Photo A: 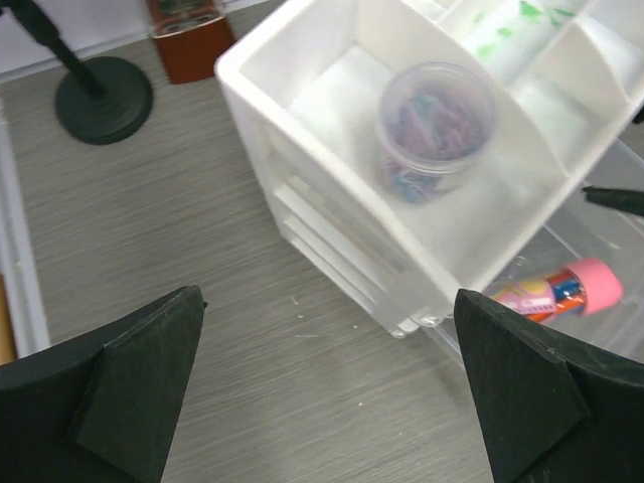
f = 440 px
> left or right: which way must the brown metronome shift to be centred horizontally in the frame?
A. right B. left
A
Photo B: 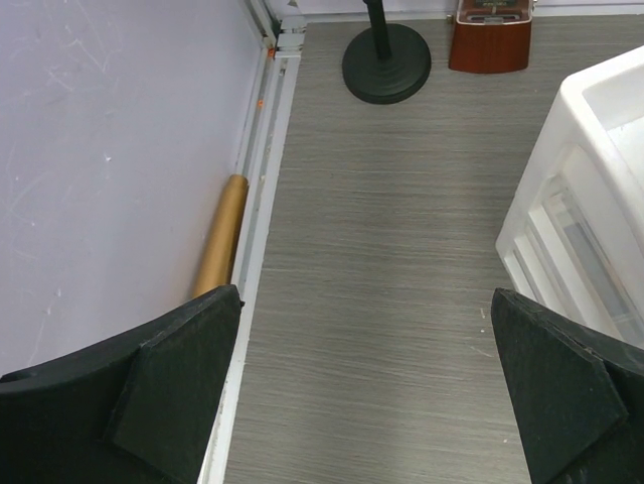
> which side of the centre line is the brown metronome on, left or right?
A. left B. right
B
